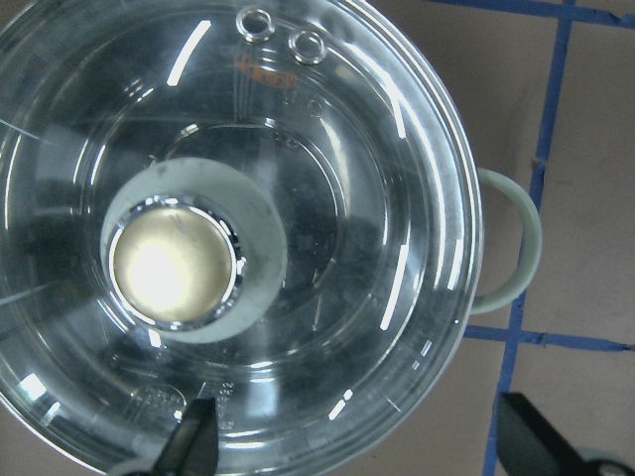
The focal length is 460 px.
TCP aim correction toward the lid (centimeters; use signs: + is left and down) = (+4, -6)
